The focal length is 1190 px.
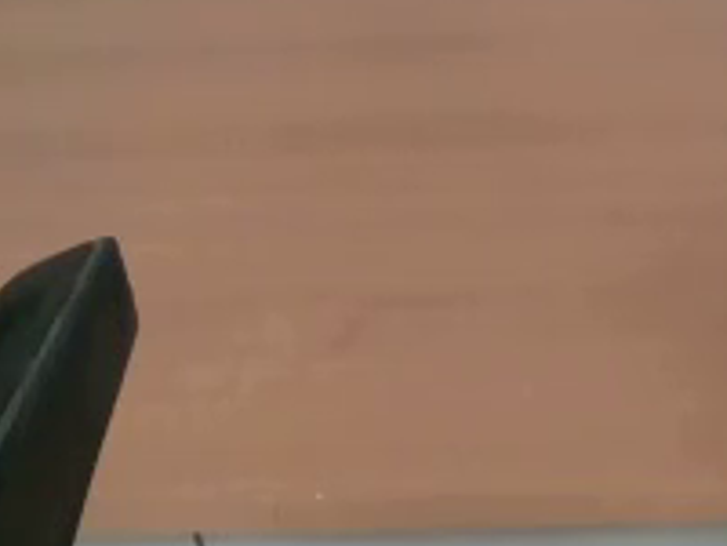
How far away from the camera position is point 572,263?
0.506 m

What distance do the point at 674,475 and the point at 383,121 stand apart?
29.2 centimetres

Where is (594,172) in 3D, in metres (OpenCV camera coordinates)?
(0.111, -0.048, 0.564)

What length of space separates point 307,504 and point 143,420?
0.080 metres

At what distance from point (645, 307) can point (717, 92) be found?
0.200m

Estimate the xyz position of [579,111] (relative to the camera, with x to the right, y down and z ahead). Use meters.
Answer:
(0.114, -0.085, 0.618)

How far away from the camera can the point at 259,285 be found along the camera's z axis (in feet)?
1.688

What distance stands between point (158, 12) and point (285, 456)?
0.435 m

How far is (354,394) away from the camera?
0.448 m

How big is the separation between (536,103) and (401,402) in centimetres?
24.5

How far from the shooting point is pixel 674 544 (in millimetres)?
406

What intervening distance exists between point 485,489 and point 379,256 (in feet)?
0.494

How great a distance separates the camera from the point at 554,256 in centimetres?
51.0

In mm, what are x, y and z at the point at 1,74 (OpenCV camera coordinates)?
(-209, -115, 720)

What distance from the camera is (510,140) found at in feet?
1.965

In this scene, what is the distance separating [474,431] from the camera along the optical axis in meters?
0.426

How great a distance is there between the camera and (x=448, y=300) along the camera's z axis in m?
0.493

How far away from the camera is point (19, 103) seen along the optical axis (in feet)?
2.248
